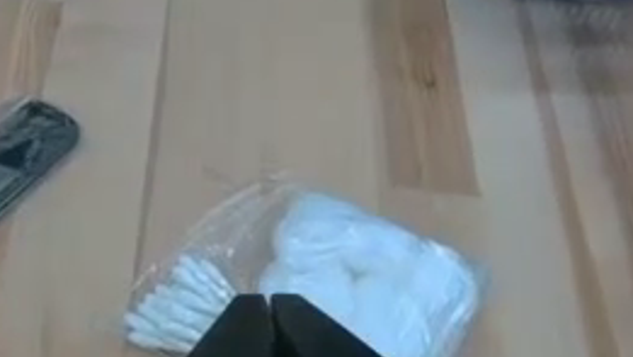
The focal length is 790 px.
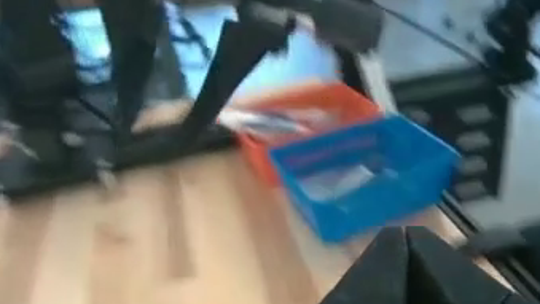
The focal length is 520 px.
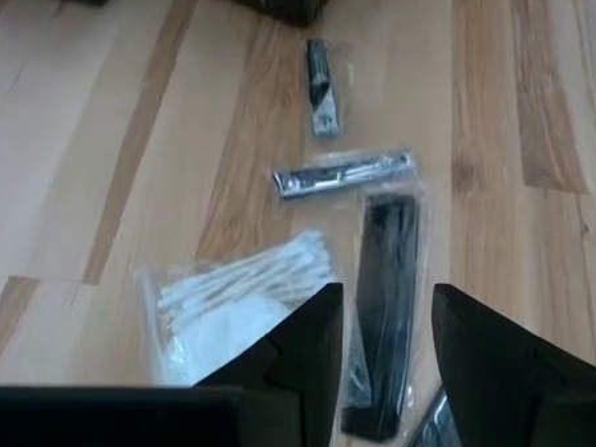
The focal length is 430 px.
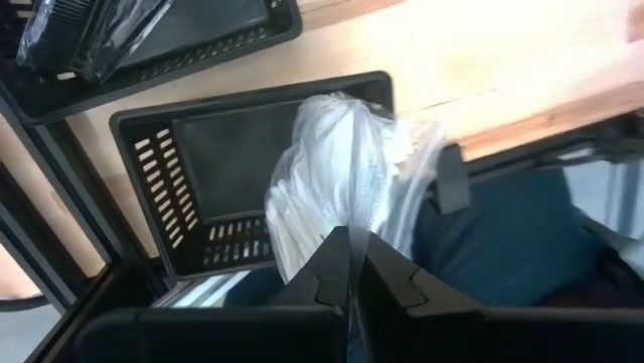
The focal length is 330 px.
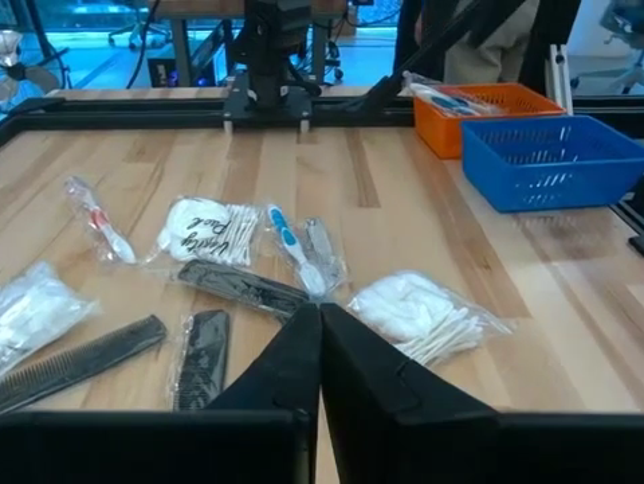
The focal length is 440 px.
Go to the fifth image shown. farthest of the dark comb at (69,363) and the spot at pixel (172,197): The spot at pixel (172,197)
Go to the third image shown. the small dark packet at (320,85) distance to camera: 27 cm
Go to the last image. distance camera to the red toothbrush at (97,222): 40 cm
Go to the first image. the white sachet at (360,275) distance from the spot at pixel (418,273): 2 cm
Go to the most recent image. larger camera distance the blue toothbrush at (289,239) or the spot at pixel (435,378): The blue toothbrush at (289,239)
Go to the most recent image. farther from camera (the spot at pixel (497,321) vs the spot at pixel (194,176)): The spot at pixel (194,176)
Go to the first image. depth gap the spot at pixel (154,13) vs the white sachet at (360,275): 8 cm
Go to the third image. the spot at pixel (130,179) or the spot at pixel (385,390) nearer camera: The spot at pixel (385,390)
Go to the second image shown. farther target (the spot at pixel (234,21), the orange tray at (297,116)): The orange tray at (297,116)
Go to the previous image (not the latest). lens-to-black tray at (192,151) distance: 24 cm
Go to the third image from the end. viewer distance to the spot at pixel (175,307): 20 cm
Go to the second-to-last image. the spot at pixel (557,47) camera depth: 24 cm
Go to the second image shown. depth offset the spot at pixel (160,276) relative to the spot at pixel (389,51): -277 cm
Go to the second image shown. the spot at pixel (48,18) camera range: 53 cm
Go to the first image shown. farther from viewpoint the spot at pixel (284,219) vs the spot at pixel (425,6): The spot at pixel (425,6)
